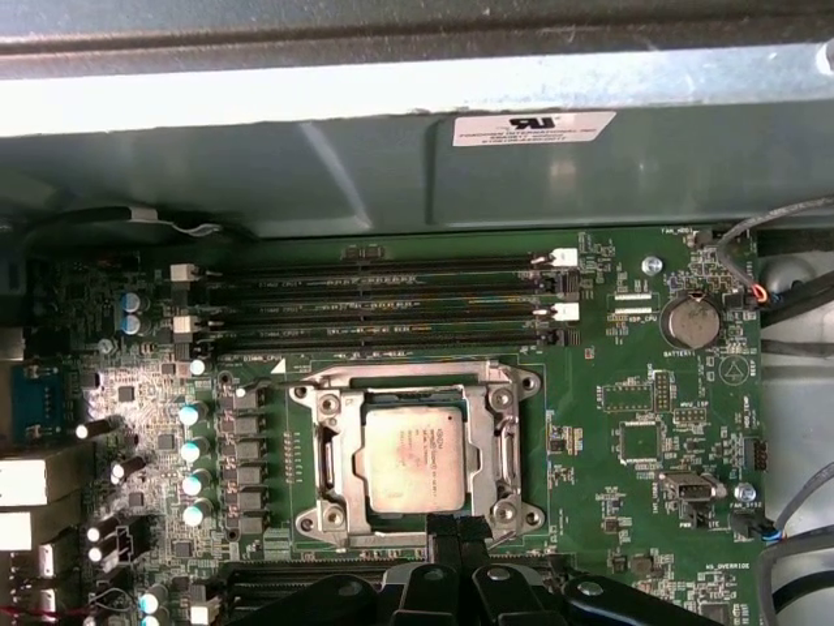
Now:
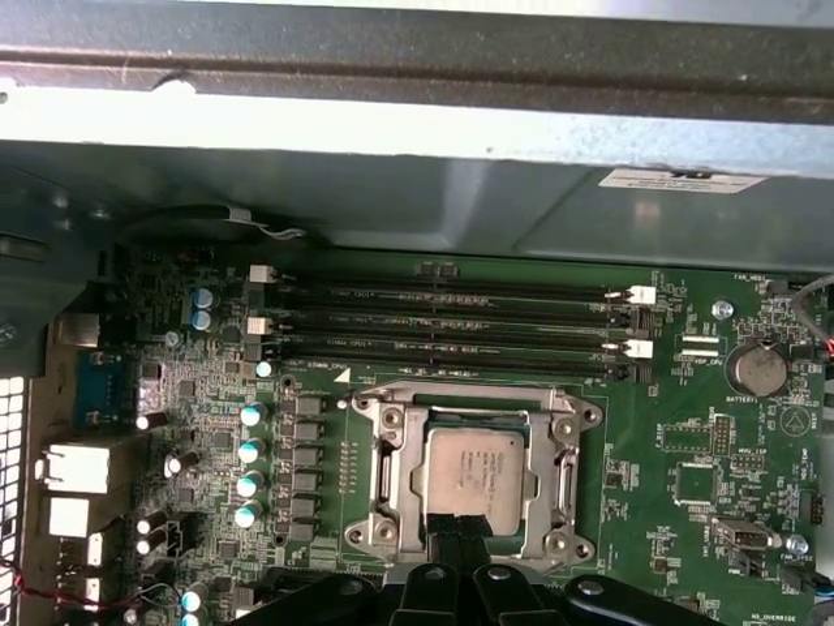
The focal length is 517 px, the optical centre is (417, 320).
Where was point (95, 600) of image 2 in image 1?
[52, 611]
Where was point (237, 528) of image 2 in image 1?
[189, 527]
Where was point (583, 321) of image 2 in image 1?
[512, 289]
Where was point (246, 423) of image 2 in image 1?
[186, 422]
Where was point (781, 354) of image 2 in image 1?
[713, 304]
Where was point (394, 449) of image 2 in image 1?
[334, 434]
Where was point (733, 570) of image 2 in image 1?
[684, 524]
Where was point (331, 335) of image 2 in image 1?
[263, 327]
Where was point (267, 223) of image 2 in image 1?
[174, 220]
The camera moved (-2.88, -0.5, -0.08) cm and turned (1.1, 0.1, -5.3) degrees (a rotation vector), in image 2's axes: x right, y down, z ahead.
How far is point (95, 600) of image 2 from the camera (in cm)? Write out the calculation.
In image 1: (52, 611)
Lens distortion: small
Without the rotation = (52, 611) rotated by (-1.1, -0.1, 5.3) degrees = (21, 589)
Disparity in x = 21 - 95 = -74 px
Pixels from centre = 21 - 417 = -396 px
Depth = (focal length * move right - pixels from centre * move ahead) / disparity = (517 * (-2.88) - (-396) * (-0.08)) / (-74) = (-1488.96 - 31.68) / (-74) = -1520.64 / (-74) = 20.5 cm
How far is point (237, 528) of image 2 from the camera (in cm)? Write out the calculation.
In image 1: (189, 527)
Lens distortion: small
Without the rotation = (189, 527) rotated by (-1.1, -0.1, 5.3) degrees = (167, 517)
Disparity in x = 167 - 237 = -70 px
Pixels from centre = 167 - 417 = -250 px
Depth = (focal length * move right - pixels from centre * move ahead) / disparity = (517 * (-2.88) - (-250) * (-0.08)) / (-70) = (-1488.96 - 20) / (-70) = -1508.96 / (-70) = 21.6 cm
